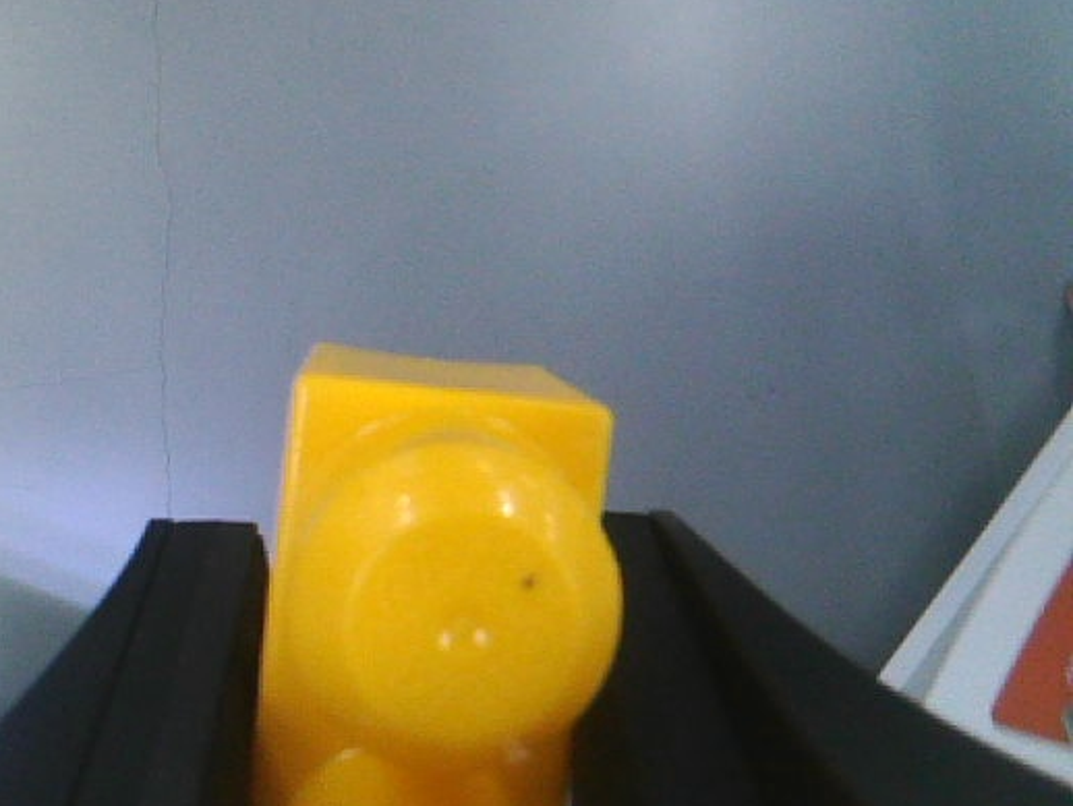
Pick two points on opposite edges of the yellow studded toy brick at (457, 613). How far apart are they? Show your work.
True size ≈ 3.6 cm
Endpoints: (269, 594), (619, 631)
Size in pixels = sqrt((619 - 269)^2 + (631 - 594)^2) = 352 px
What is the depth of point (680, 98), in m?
1.228
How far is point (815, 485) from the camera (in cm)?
115.4
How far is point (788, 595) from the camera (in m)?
1.112
